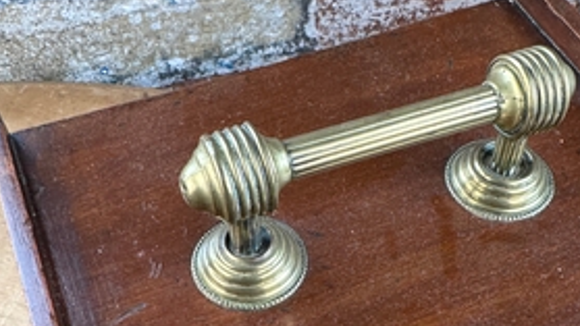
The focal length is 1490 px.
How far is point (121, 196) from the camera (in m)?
0.726
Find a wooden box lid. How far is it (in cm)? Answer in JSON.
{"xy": [358, 233], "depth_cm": 71.9}
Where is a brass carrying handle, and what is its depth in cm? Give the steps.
Pixel: (273, 163)
Opposite edges: (194, 254), (572, 92)
Apparent span = √((572 − 194)² + (254 − 92)²) = 411 px
True span ≈ 18.9 cm
Distance = focal length × true span / apparent span = 1490 × 18.9 / 411 = 68.5 cm
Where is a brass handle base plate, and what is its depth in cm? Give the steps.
Pixel: (250, 270)
Opposite edges: (192, 275), (306, 260)
Apparent span = √((306 − 192)² + (275 − 260)²) = 115 px
True span ≈ 5.3 cm
Distance = focal length × true span / apparent span = 1490 × 5.3 / 115 = 68.7 cm
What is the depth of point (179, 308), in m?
0.689
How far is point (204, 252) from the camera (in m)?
0.699
